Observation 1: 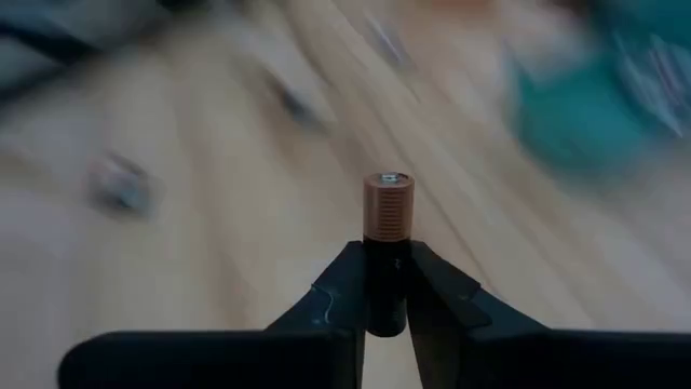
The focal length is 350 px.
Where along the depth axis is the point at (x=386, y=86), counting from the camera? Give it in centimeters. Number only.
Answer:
33.5
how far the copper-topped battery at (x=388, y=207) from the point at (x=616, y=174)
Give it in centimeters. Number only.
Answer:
22.3
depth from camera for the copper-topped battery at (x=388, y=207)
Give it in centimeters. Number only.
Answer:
9.5
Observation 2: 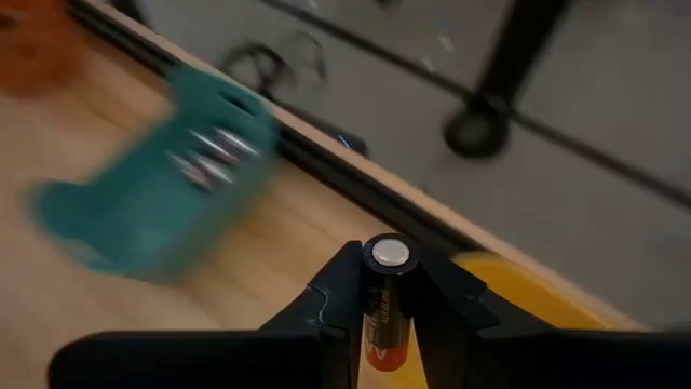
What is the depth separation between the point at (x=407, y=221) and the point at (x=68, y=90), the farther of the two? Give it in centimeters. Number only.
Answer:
8.7
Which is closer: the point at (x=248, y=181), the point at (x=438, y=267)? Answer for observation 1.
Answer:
point at (x=438, y=267)
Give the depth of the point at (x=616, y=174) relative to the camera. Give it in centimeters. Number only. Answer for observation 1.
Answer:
23.6
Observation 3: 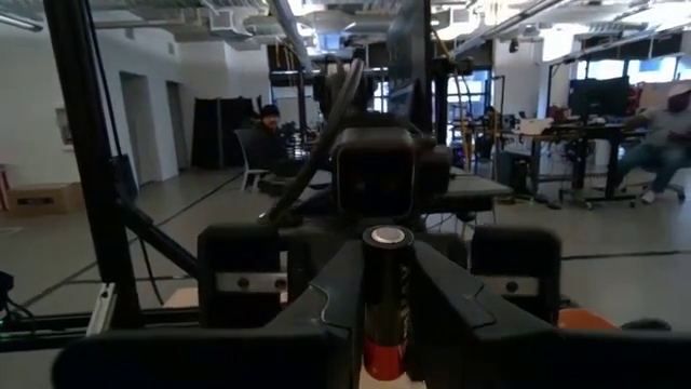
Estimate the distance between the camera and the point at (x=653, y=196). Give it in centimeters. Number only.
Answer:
416.1
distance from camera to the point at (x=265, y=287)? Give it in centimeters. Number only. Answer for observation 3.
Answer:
17.8
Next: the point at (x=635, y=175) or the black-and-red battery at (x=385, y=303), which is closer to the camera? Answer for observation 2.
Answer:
black-and-red battery at (x=385, y=303)
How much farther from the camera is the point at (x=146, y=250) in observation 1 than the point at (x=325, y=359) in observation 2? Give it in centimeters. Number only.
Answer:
25.9
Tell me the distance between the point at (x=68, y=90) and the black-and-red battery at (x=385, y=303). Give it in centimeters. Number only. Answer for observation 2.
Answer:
41.0
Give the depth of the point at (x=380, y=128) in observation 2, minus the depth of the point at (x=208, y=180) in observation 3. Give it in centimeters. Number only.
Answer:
-427.0
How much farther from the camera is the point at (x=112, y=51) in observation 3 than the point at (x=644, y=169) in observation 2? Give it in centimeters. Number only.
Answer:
365.0
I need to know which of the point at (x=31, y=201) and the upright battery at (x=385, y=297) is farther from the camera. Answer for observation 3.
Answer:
point at (x=31, y=201)
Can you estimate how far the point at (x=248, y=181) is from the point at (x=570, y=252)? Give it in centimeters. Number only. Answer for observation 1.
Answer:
25.4
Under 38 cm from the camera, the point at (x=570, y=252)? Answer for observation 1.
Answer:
yes
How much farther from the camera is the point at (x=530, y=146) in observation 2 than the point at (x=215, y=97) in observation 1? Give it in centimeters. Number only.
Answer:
87.1
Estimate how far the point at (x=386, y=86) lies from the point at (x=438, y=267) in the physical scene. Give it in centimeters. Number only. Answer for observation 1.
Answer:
27.9
